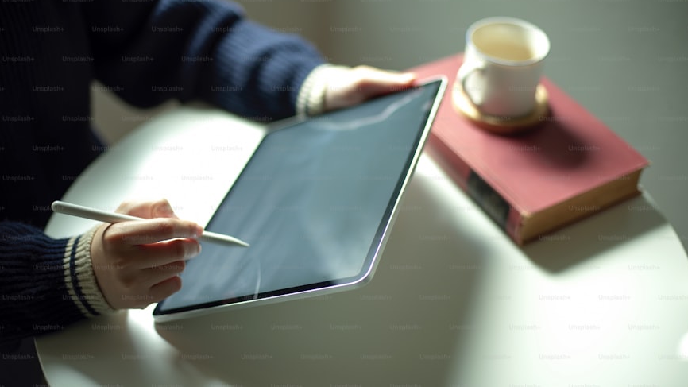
**Question:** please estimate depth for the gold saucer at pixel <501, 121>
I need it in cm. Reply in plain English.
**Answer:** The gold saucer at pixel <501, 121> sits about 79.2 cm away.

**Question:** Give an estimate of the distance between the gold saucer at pixel <501, 121> and the tablet at pixel <311, 207>. I need it in cm. Reply in plain English.
**Answer:** Approximately 19.8 cm.

**Question:** How much is the distance from the white coffee cup at pixel <503, 66> to the pink hardcover book at pixel <535, 162>? I need it in cm. Reply in plain English.
**Answer:** roughly 8.7 cm

**Question:** is the white coffee cup at pixel <503, 66> over 4 cm wide
True or false?
**Answer:** True.

**Question:** Width of the pink hardcover book at pixel <535, 162> greater than 10 cm? True or false?
**Answer:** True.

**Question:** Which is the longer object end to end, the gold saucer at pixel <501, 121> or the tablet at pixel <311, 207>? Reply in plain English.
**Answer:** The tablet, in real size.

